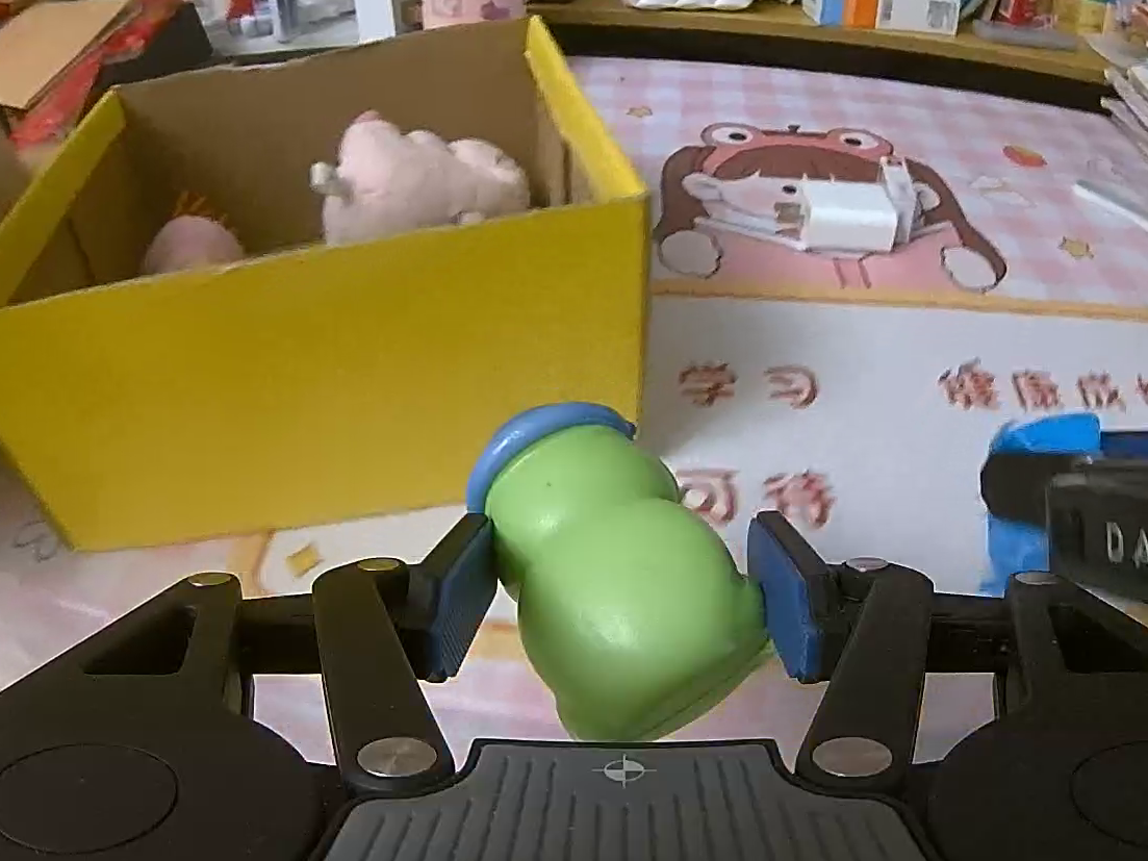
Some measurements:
Q1. If this photo were flipped upside down, would the green toy @ column 639, row 616 appear above the pale pink plush toy @ column 385, row 184?
A1. yes

Q2. Does moving the yellow cardboard box @ column 310, row 381 to the image centre require decreasing its x-coordinate?
A2. no

Q3. Sweeping a ruler's edge bottom-to-top across the picture, which object does it meet first, the green toy @ column 639, row 616 or the pale pink plush toy @ column 385, row 184?
A3. the green toy

Q4. Comparing closeness to the camera, which of these claims is a mistake: the pale pink plush toy @ column 385, row 184 is nearer or the green toy @ column 639, row 616 is nearer?
A4. the pale pink plush toy is nearer

Q5. If the pale pink plush toy @ column 385, row 184 were nudged slightly to the right in the image, would the gap between it and the green toy @ column 639, row 616 in the photo shrink?
A5. yes

Q6. Would 'it's to the right of the green toy @ column 639, row 616' be a correct hint for locating the pale pink plush toy @ column 385, row 184 in this photo?
A6. no

